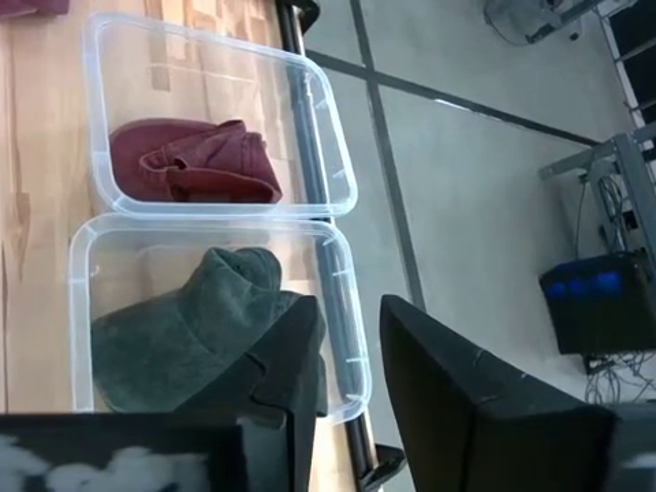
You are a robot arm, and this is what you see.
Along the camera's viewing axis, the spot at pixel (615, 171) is 288.3 centimeters out.
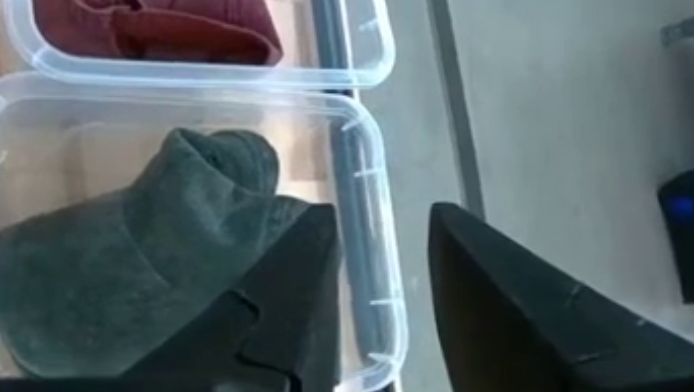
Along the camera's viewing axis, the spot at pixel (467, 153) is 206.3 centimeters out.
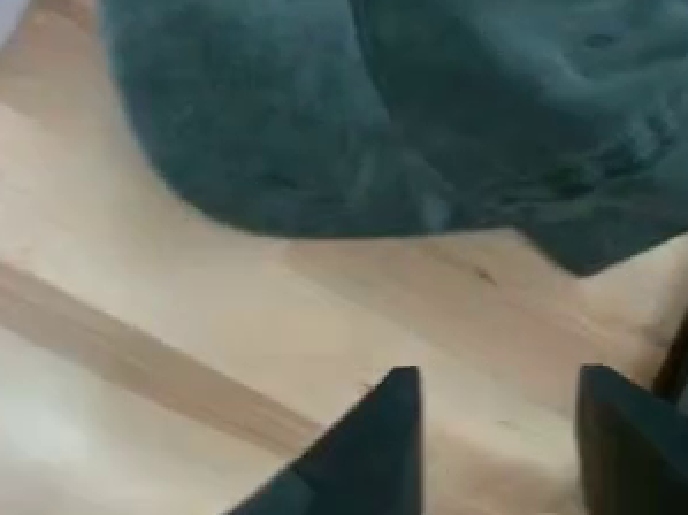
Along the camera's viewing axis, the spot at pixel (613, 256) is 27.7 centimeters out.
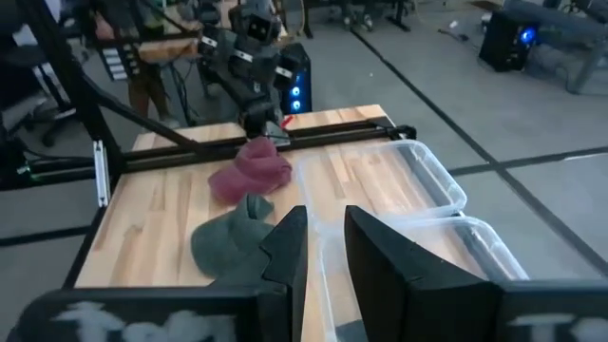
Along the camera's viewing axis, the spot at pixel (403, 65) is 330.8 centimeters out.
